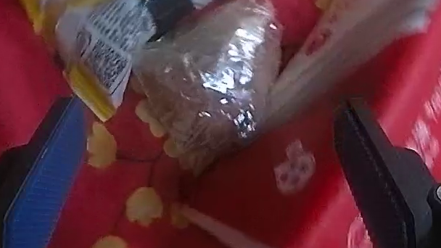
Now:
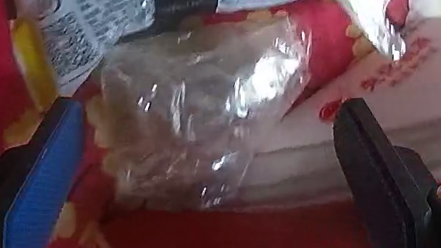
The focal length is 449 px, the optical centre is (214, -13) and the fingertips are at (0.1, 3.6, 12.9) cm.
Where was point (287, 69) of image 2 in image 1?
[260, 23]
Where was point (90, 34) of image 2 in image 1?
[117, 48]
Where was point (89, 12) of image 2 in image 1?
[111, 34]
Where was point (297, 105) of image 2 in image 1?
[289, 55]
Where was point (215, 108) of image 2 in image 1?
[217, 63]
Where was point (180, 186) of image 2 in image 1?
[219, 129]
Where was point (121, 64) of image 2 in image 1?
[144, 60]
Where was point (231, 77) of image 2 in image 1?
[219, 38]
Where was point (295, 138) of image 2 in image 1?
[291, 71]
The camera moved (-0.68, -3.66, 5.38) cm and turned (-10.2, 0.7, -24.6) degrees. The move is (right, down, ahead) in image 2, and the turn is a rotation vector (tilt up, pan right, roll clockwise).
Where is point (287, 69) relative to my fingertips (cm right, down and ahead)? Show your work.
In image 1: (260, 23)
Lens distortion: small
Without the rotation = (260, 23) rotated by (10.2, -0.7, 24.6) degrees = (252, -40)
Shift in y = -40 - 69 = -109 px
Pixels from centre = -40 - (-13) = -27 px
Depth = (focal length · move down - pixels from centre · move ahead) / shift = (449 · (-3.66) - (-27) · 5.38) / (-109) = (-1643.34 - (-145.26)) / (-109) = -1498.08 / (-109) = 13.7 cm
Right of the camera = (x - centre x) · depth / focal length = (287 - 214) · 13.7 / 449 = 2.2 cm
Down from the camera = (y - centre y) · depth / focal length = (69 - (-13)) · 13.7 / 449 = 2.5 cm
From the fingertips = (right, down, depth) - fingertips = (2.2, 2.5, 13.7) - (0.1, 3.6, 12.9) = (2.1, -1.1, 0.8) cm
If I closed now, would that point be between the fingertips? maybe
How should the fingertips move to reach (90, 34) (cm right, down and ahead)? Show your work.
In image 1: (117, 48)
Lens distortion: small
Without the rotation = (117, 48) rotated by (10.2, -0.7, 24.6) degrees = (112, -77)
Shift in y = -77 - 34 = -111 px
Pixels from centre = -77 - (-13) = -64 px
Depth = (focal length · move down - pixels from centre · move ahead) / shift = (449 · (-3.66) - (-64) · 5.38) / (-111) = (-1643.34 - (-344.32)) / (-111) = -1299.02 / (-111) = 11.7 cm
Right of the camera = (x - centre x) · depth / focal length = (90 - 214) · 11.7 / 449 = -3.2 cm
Down from the camera = (y - centre y) · depth / focal length = (34 - (-13)) · 11.7 / 449 = 1.2 cm
From the fingertips = (right, down, depth) - fingertips = (-3.2, 1.2, 11.7) - (0.1, 3.6, 12.9) = (-3.3, -2.4, -1.2) cm
If I closed now, would that point be between the fingertips? no
